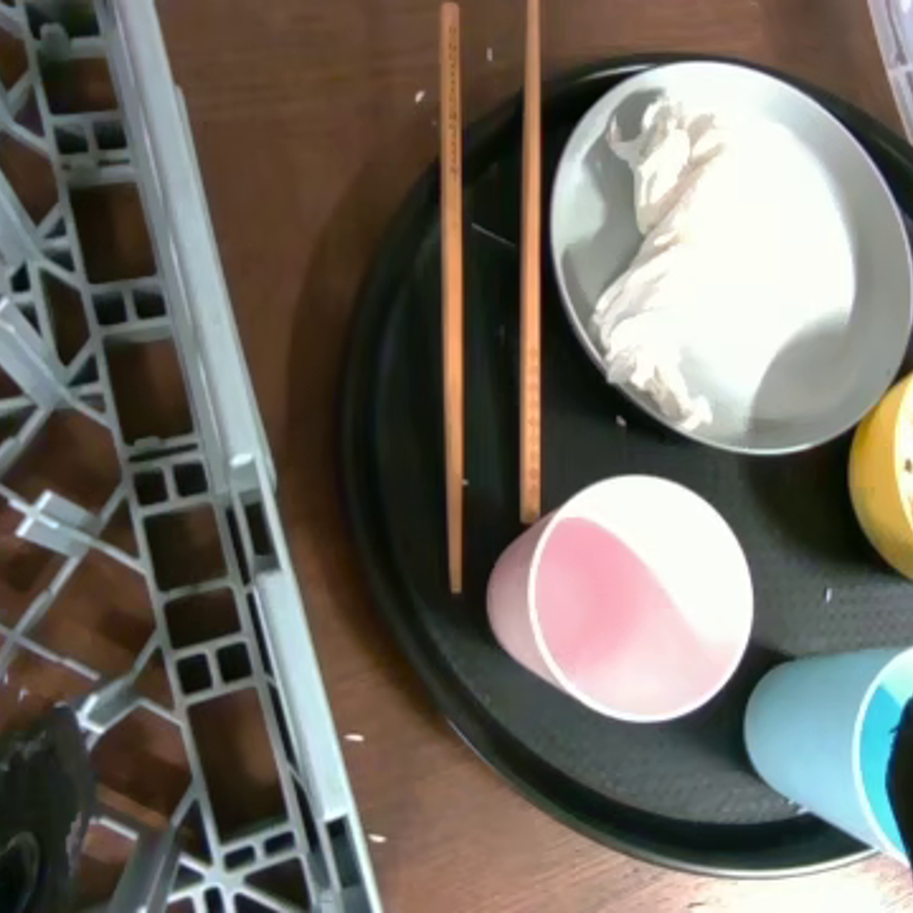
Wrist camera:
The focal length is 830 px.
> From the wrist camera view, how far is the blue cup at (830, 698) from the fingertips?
about 247 mm
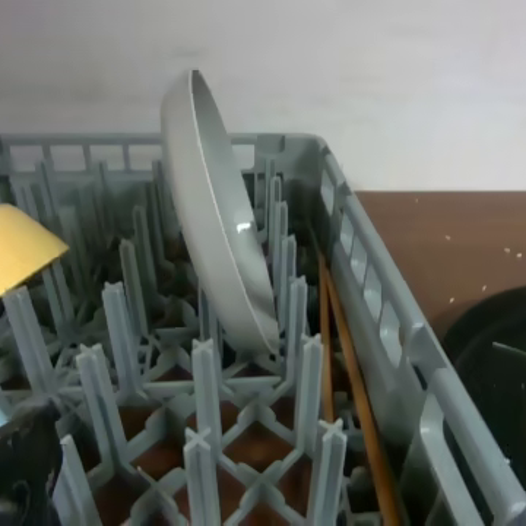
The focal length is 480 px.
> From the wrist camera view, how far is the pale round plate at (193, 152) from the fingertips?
about 169 mm
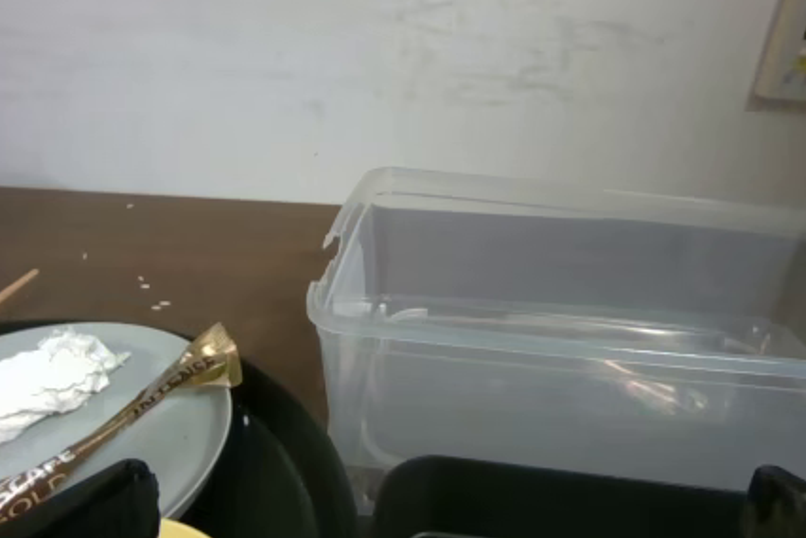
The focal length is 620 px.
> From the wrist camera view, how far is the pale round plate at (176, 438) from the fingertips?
about 272 mm
